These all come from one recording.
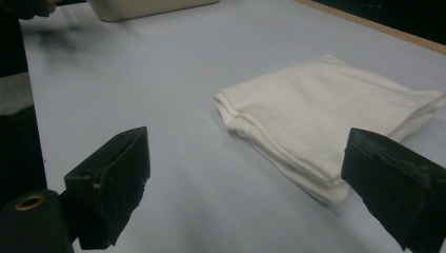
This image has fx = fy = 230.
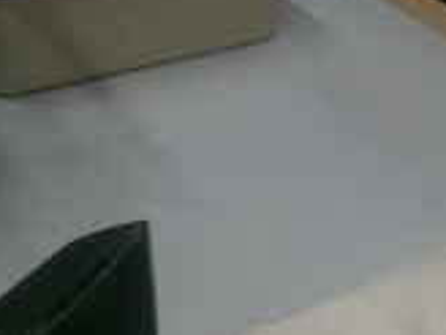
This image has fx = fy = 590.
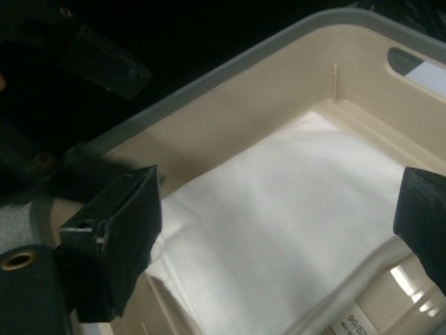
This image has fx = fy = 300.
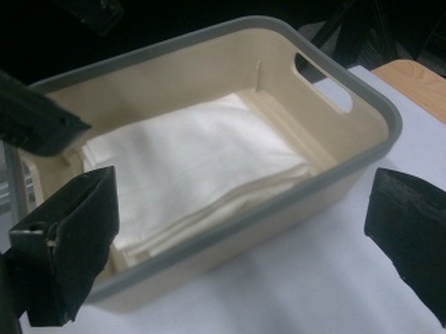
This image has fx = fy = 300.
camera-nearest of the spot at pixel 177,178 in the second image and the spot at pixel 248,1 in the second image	The spot at pixel 177,178 in the second image
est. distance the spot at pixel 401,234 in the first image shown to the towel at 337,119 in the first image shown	0.13 m
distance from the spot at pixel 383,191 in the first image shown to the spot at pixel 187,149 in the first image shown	0.15 m
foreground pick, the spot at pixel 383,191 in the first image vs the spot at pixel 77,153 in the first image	The spot at pixel 383,191 in the first image
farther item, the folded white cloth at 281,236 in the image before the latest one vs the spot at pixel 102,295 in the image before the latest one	The folded white cloth at 281,236 in the image before the latest one
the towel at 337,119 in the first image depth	0.19 m
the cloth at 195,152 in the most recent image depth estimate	0.27 m
